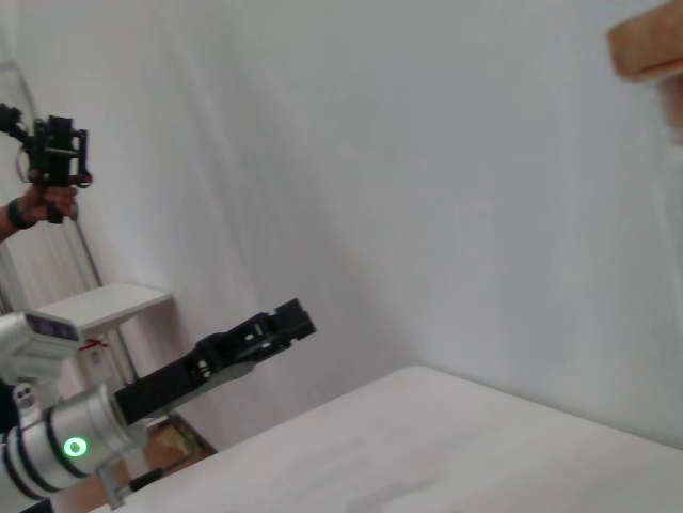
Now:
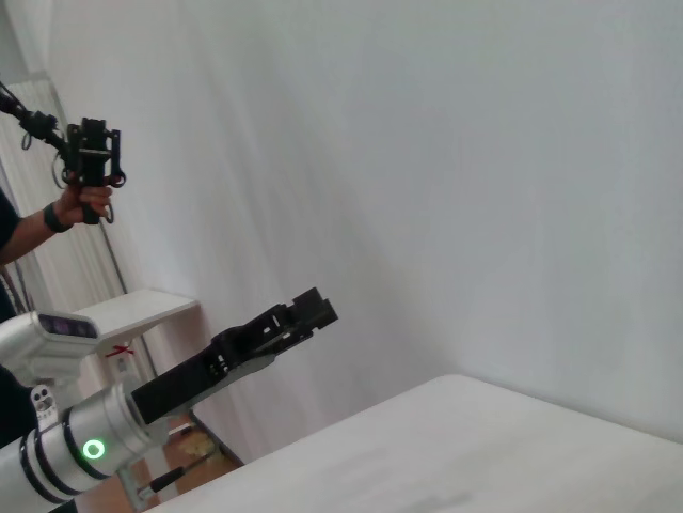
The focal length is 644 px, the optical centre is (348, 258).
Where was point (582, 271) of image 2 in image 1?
[533, 268]
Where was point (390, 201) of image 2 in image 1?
[354, 198]
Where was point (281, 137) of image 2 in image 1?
[248, 133]
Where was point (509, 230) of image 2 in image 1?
[466, 227]
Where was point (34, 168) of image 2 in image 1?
[5, 161]
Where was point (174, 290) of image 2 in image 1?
[148, 283]
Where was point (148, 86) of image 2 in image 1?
[117, 79]
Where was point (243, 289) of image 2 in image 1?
[216, 282]
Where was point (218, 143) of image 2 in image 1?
[187, 138]
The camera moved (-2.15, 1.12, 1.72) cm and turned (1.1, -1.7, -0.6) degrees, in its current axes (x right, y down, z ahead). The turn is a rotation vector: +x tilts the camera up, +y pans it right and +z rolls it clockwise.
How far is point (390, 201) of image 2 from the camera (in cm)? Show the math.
Same point in image 1: (354, 198)
Lens distortion: small
Without the rotation = (354, 198) rotated by (-1.1, 1.7, 0.6) degrees = (374, 211)
Parallax in x = 374 − 390 = -16 px
Pixels from centre = 374 − 348 = 26 px
Depth = (focal length × move right − pixels from centre × move ahead) ÷ parallax = (644 × (-2.15) − 26 × 1.72) ÷ (-16) = (-1384.6 − 44.72) ÷ (-16) = -1429.32 ÷ (-16) = 89.3 cm
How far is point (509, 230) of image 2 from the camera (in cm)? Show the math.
Same point in image 1: (466, 227)
Lens distortion: small
Without the rotation = (466, 227) rotated by (-1.1, 1.7, 0.6) degrees = (486, 241)
Parallax in x = 486 − 509 = -23 px
Pixels from centre = 486 − 348 = 138 px
Depth = (focal length × move right − pixels from centre × move ahead) ÷ parallax = (644 × (-2.15) − 138 × 1.72) ÷ (-23) = (-1384.6 − 237.36) ÷ (-23) = -1621.96 ÷ (-23) = 70.5 cm
